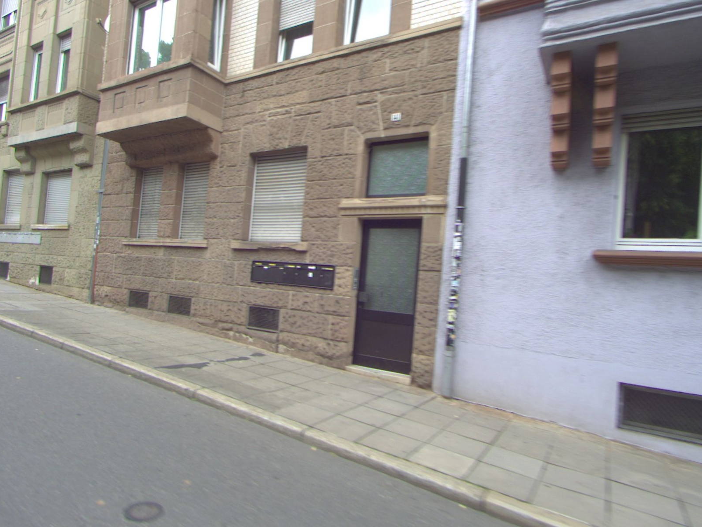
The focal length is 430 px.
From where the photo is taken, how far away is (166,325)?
872cm

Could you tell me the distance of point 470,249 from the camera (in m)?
6.03

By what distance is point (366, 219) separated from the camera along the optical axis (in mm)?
7065

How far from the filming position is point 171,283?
9.12m

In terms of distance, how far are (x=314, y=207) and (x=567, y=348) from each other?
14.1 ft

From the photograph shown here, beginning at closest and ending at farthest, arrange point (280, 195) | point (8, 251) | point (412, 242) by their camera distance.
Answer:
point (412, 242)
point (280, 195)
point (8, 251)

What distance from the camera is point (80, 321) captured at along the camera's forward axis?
8.13 metres

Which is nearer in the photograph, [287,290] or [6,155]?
[287,290]

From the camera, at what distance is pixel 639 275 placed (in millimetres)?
5035

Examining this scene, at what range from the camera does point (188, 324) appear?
28.6 ft

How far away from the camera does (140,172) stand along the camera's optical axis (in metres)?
10.2

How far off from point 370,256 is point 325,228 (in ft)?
2.92

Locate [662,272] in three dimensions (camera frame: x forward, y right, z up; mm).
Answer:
(4924, 3503, -100)

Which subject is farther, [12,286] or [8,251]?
[8,251]

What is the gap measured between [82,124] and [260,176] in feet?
19.1

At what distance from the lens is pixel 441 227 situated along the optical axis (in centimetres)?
621

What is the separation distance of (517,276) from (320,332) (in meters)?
3.14

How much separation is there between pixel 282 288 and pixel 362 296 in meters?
1.55

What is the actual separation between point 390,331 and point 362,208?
6.25ft

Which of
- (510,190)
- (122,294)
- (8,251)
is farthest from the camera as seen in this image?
(8,251)

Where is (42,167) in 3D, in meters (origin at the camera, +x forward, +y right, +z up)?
(12.47, -8.92, 2.69)

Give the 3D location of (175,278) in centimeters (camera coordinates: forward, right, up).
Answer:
(912, -372, -31)

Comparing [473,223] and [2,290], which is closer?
[473,223]
